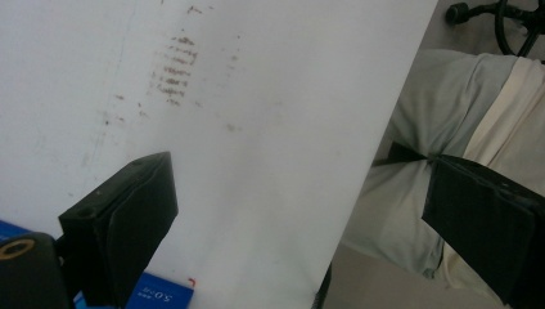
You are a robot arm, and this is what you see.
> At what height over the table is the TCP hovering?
About 7.9 inches.
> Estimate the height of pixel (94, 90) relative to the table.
About 0.0 inches.
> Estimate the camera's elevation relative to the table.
About 12.3 inches.
